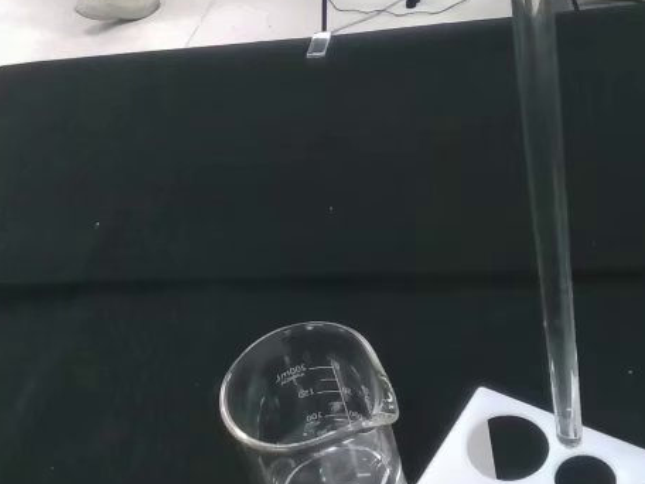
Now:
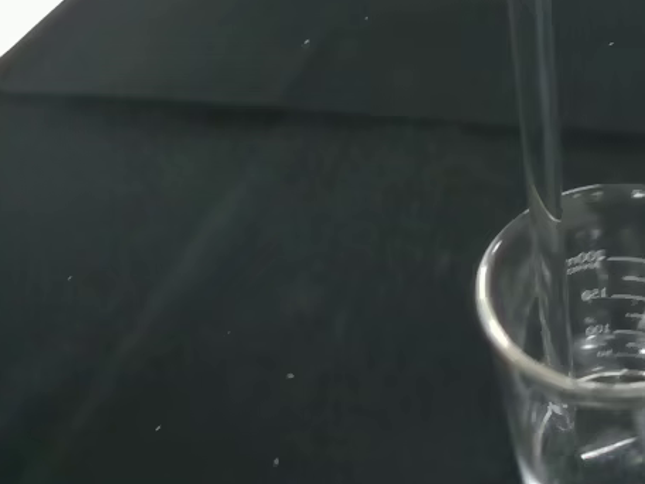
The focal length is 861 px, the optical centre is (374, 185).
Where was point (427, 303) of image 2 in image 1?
[206, 420]
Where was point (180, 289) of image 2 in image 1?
[8, 442]
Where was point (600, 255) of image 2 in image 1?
[303, 367]
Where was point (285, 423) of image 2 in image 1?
out of view
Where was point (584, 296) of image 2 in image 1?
[300, 395]
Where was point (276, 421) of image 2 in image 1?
out of view
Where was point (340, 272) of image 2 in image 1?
[138, 408]
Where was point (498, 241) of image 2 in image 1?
[230, 373]
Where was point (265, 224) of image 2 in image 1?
[75, 379]
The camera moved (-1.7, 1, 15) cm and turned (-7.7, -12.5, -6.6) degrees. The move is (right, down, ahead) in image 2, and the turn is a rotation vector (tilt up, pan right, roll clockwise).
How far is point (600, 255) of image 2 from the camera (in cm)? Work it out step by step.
Match in image 1: (303, 367)
Lens distortion: small
Corrected for the turn = (303, 367) rotated by (7.7, 12.5, 6.6) degrees = (478, 251)
Disparity in x = 478 - 600 = -122 px
Pixels from centre = 478 - 374 = 104 px
Depth = (focal length * move right - pixels from centre * move ahead) / disparity = (861 * (-1.7) - 104 * 15) / (-122) = (-1463.7 - 1560) / (-122) = -3023.7 / (-122) = 24.8 cm
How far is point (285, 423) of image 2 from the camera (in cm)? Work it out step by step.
Match in image 1: out of view, so can't triangulate
Estimated depth ≈ 31.9 cm
